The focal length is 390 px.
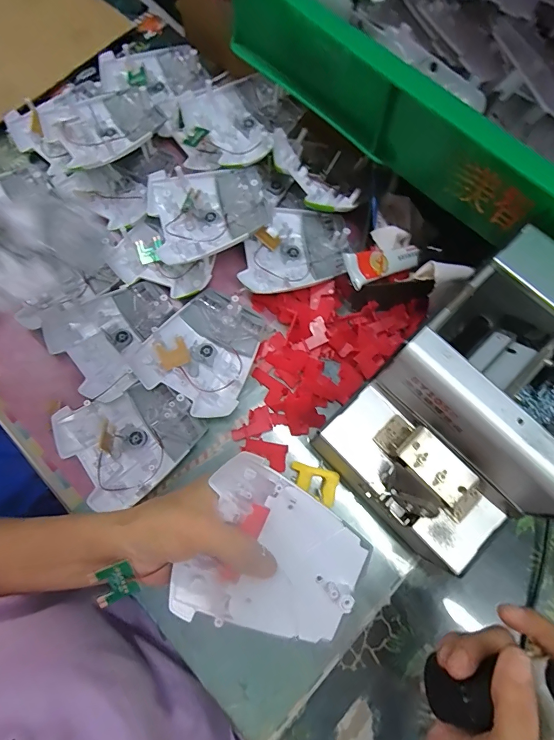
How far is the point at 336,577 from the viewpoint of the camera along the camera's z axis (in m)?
0.24

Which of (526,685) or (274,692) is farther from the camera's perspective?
(274,692)

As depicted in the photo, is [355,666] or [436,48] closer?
[436,48]

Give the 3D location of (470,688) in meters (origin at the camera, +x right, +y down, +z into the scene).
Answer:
(0.104, 0.171, 0.215)

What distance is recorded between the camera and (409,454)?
0.24m

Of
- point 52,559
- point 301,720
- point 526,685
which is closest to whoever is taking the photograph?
point 526,685

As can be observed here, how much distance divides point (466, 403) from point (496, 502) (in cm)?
9.0

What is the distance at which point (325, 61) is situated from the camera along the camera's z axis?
344 millimetres

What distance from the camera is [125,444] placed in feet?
1.11

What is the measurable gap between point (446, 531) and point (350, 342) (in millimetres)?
168

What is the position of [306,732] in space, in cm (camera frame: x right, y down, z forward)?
(2.2, 26.5, 29.4)

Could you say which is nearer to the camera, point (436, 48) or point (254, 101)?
point (436, 48)

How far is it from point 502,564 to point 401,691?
12.4cm

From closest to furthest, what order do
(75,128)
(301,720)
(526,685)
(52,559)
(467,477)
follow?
(526,685) → (467,477) → (52,559) → (301,720) → (75,128)

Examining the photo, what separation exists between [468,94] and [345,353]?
20.3 cm

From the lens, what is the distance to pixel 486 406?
21.1 centimetres

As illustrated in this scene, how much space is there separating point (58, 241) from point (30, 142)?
0.773ft

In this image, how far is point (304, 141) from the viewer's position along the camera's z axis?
1.259ft

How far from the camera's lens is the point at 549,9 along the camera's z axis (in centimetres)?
24.4

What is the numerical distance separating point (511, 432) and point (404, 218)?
230 mm

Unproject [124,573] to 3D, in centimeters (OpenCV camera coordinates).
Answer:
(-9.3, 12.5, 24.4)

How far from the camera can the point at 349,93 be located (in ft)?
1.20

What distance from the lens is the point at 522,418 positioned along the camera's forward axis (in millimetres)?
206
